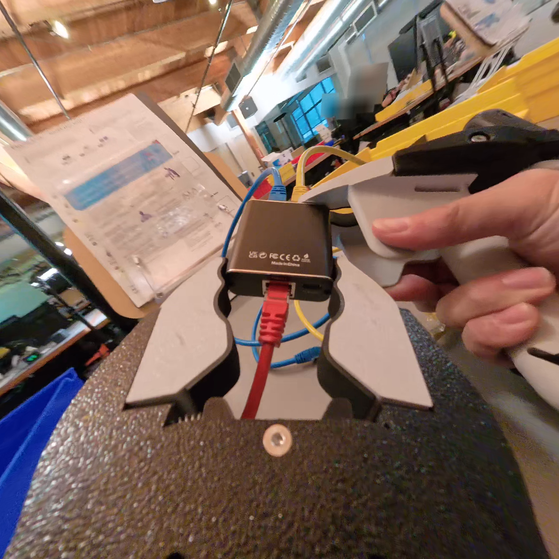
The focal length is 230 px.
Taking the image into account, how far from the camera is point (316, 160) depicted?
2069 millimetres

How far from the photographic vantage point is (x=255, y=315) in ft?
1.304

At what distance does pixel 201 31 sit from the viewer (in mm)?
3820

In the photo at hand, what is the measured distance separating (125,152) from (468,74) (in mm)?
4835

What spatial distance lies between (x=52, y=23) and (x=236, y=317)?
13.909 ft

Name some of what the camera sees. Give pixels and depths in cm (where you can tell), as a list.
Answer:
- blue plug (277, 190): 16.4 cm
- red cord (272, 320)
- black switch (278, 239): 12.4 cm
- laminated sheet (130, 205): 45.7 cm
- yellow plug (300, 191)
- blue bin (30, 438): 20.1 cm

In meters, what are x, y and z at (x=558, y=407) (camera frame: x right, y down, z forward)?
(0.105, 0.048, 0.088)

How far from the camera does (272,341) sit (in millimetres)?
104

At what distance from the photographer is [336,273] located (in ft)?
0.381

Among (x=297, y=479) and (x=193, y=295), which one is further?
(x=193, y=295)

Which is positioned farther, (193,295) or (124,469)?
(193,295)

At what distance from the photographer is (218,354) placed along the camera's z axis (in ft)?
0.235

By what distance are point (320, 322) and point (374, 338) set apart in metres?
0.205

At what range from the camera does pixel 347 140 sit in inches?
131.88

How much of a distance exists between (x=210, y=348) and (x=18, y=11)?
3865 mm

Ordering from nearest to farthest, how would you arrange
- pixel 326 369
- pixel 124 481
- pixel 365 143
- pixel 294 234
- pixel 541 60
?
pixel 124 481 → pixel 326 369 → pixel 294 234 → pixel 541 60 → pixel 365 143

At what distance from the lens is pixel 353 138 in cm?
319.7

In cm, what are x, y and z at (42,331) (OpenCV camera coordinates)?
(-223.8, 49.0, 221.1)
